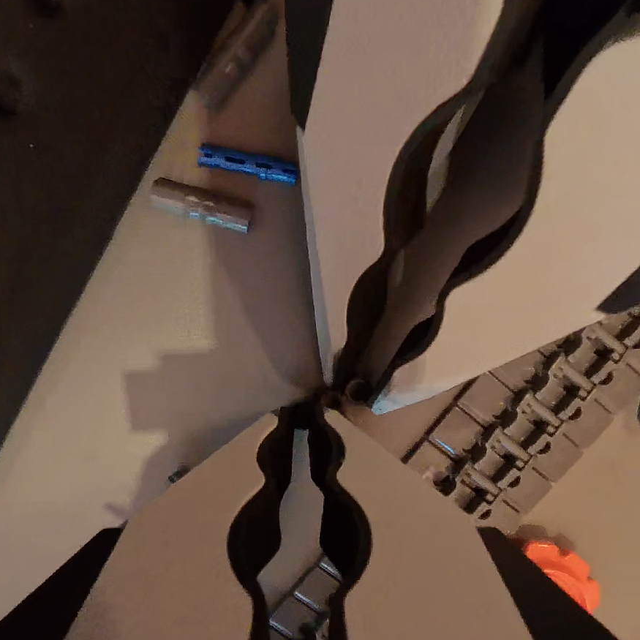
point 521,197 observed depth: 163 millimeters
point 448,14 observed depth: 97 millimeters
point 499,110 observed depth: 162 millimeters
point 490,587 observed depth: 77 millimeters
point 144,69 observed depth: 143 millimeters
